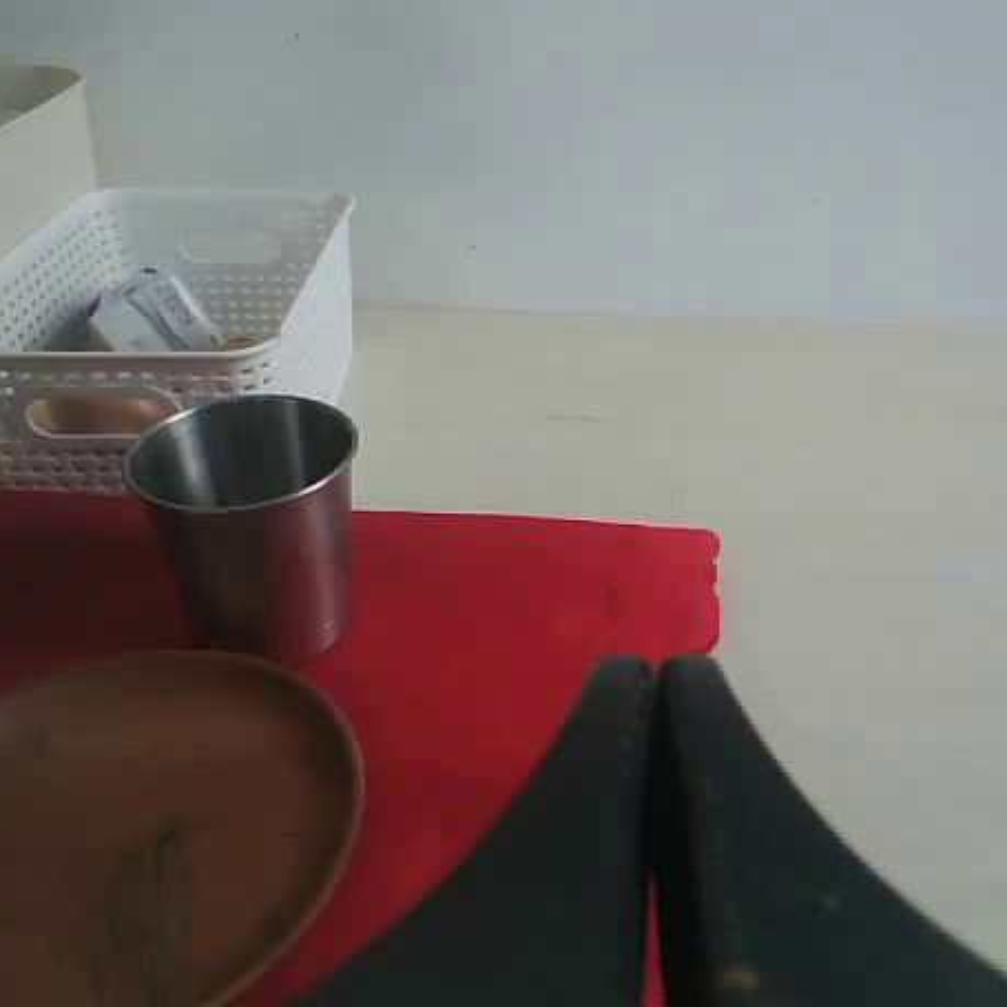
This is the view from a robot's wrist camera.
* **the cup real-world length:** 9.3 cm.
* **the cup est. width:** 6.3 cm.
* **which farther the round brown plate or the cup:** The cup.
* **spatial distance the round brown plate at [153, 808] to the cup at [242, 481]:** 12.7 cm.
